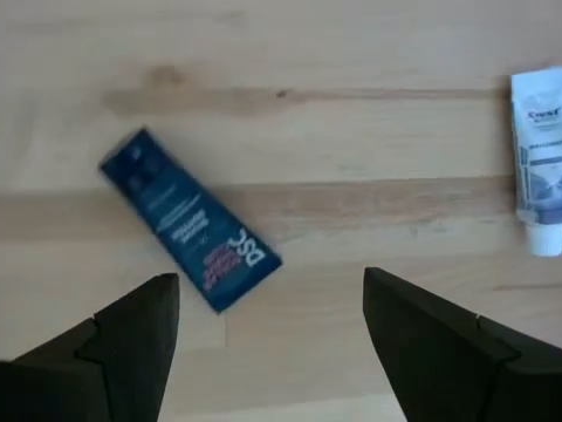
**Which horizontal side of the cap @ (547, 235) does the robot's hand occupy in the photo?**
left

**Keeping the gripper fixed, which way in the image must the small white tube be moved to line up with it: left or right?**
left

**In image coordinates, must the cap @ (547, 235) move up or down to reach the small white tube?**
up

